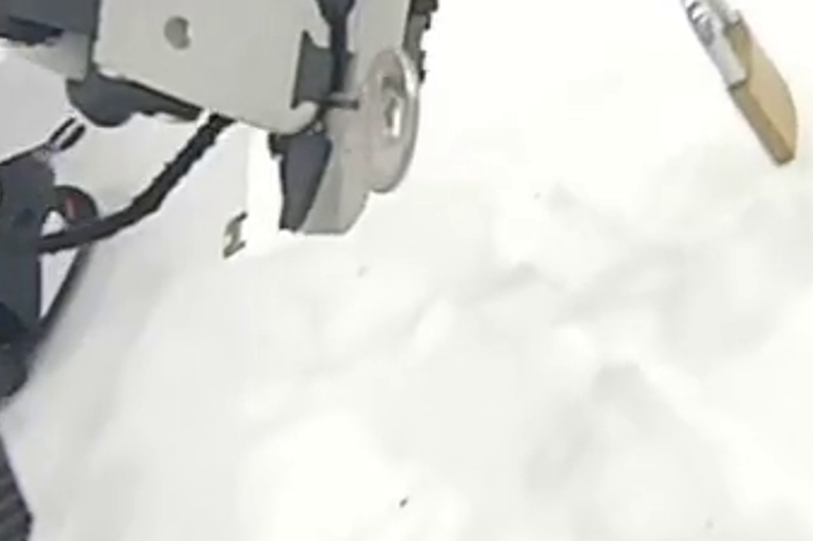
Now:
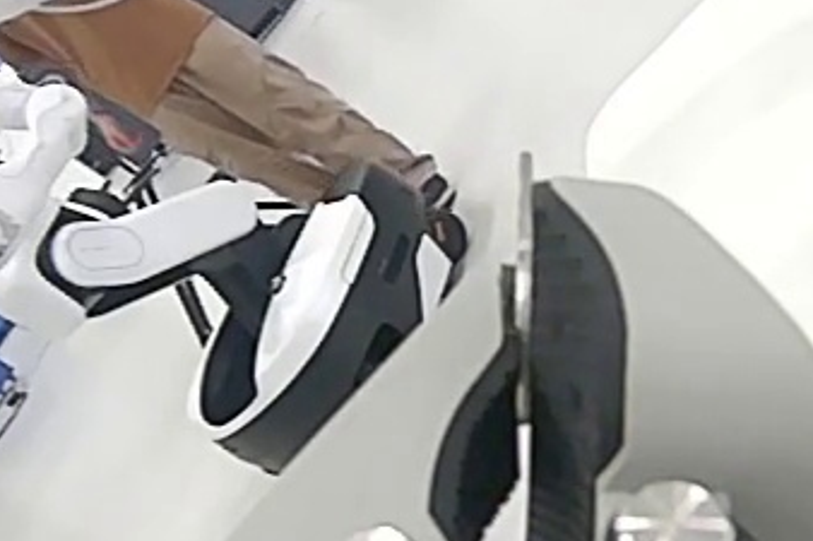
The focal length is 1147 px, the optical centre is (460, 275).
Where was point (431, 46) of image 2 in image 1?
hidden
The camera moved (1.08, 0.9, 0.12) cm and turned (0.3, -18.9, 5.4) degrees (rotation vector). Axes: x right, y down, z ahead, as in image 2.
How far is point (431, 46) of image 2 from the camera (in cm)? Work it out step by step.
In image 1: hidden, so can't triangulate
Estimated depth ≈ 405.8 cm
